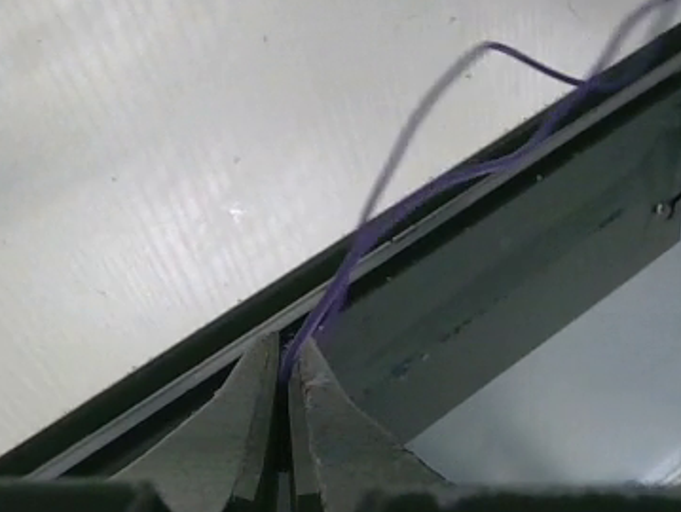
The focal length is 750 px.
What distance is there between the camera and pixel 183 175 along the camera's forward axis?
257 mm

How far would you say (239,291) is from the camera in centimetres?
30.1

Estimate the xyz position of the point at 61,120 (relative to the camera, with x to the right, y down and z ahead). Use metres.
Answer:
(-0.085, -0.041, 0.220)

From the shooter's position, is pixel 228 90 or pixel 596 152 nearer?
pixel 228 90

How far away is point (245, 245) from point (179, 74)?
7.8 cm

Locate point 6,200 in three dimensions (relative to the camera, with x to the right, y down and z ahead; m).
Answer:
(-0.103, -0.017, 0.223)

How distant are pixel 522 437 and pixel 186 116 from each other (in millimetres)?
373

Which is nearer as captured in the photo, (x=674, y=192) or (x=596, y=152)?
(x=596, y=152)

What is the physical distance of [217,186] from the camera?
0.27 metres

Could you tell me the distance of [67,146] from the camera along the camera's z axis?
0.23 metres

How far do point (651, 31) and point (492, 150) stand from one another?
0.344 ft

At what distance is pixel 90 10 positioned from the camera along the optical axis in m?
0.21

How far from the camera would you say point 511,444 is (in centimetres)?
52.0

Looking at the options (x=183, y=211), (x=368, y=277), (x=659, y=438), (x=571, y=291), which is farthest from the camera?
(x=659, y=438)

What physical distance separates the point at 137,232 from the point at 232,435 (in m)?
0.18

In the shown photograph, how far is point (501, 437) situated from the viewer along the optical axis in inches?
19.92

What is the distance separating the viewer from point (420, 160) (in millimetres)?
324

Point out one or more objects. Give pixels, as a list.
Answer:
- cable [439, 129]
